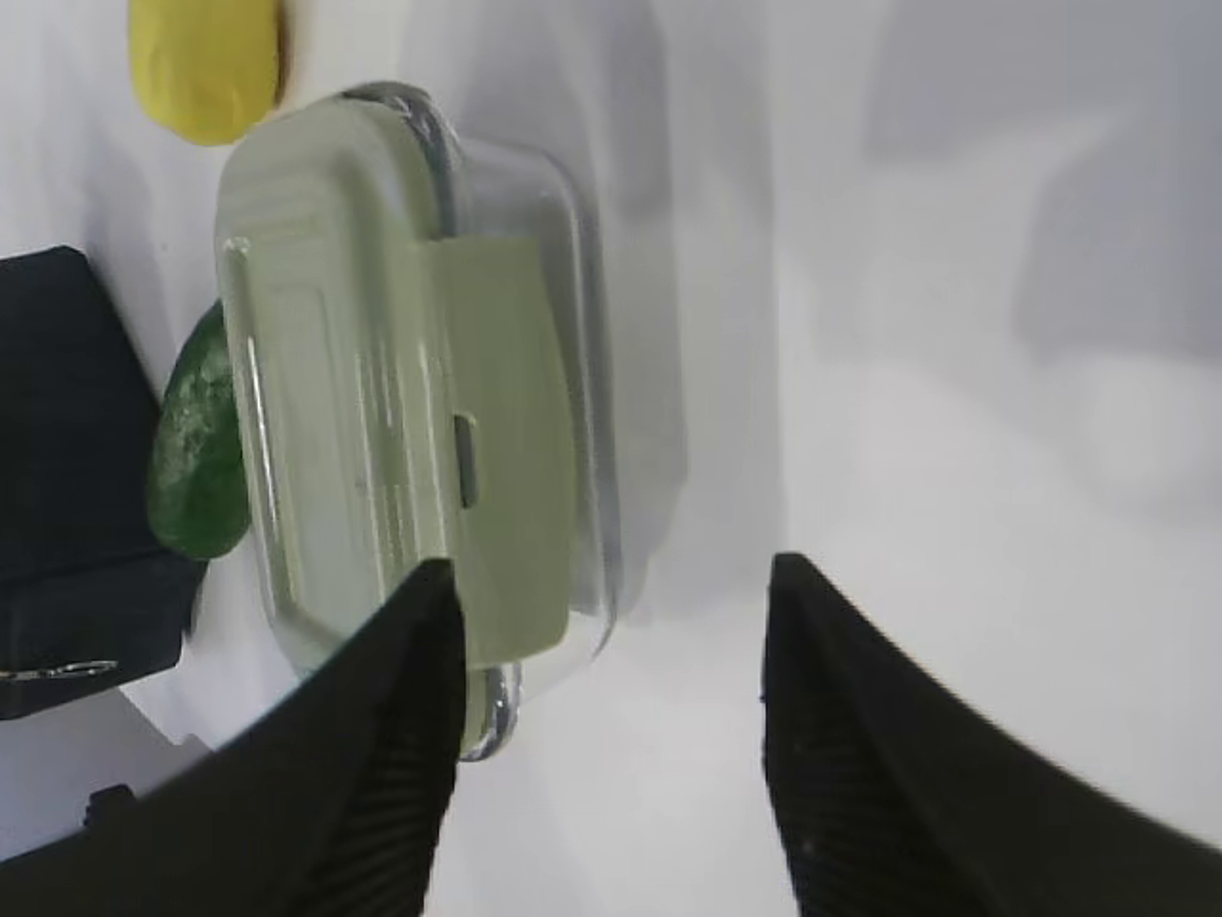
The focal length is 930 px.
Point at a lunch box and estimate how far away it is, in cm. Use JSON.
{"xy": [384, 383], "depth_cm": 17.9}
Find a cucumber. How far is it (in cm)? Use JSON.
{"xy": [197, 449], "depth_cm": 34.9}
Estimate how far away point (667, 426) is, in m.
0.208
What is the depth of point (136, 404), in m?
0.482
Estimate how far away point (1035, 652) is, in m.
0.152
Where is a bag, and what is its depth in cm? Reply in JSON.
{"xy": [67, 461], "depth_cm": 44.3}
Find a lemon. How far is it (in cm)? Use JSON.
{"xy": [207, 65], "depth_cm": 29.8}
